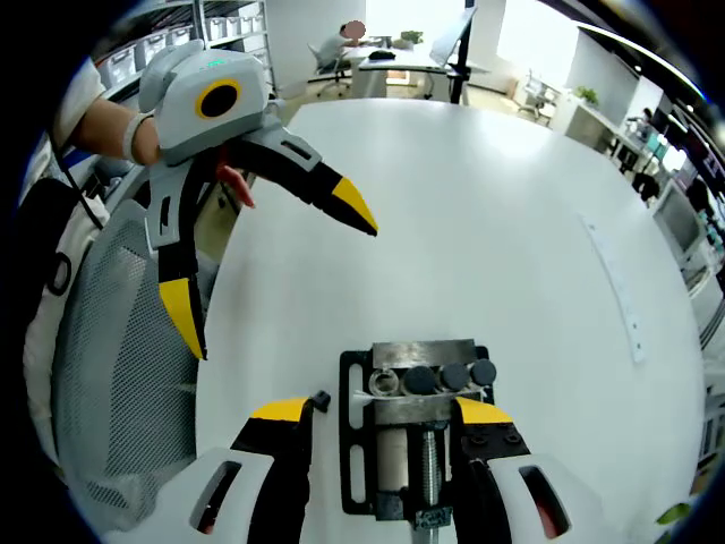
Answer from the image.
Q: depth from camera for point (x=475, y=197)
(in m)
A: 0.317
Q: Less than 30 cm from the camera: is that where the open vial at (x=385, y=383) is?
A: yes
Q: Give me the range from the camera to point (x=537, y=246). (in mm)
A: 276
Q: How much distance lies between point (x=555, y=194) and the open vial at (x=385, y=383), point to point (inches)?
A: 18.0
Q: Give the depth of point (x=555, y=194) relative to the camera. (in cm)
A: 33.9
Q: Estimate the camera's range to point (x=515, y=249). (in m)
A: 0.271
